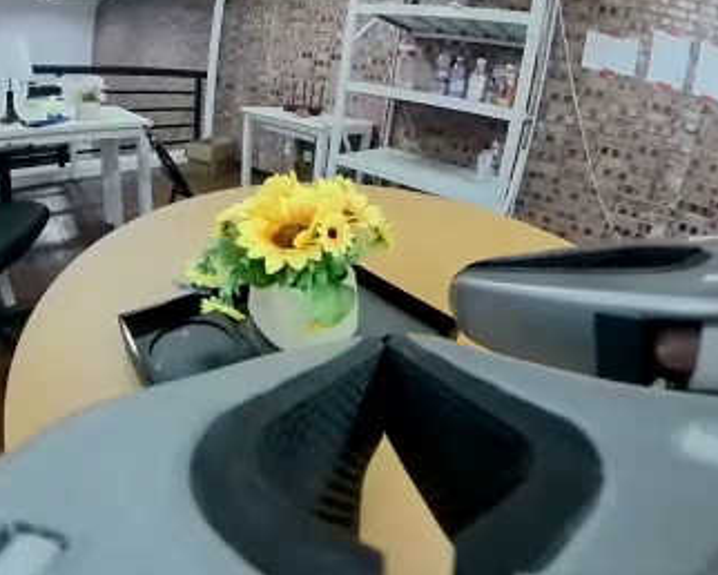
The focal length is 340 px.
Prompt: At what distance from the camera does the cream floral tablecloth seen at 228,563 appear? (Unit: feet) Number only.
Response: Cream floral tablecloth not found.

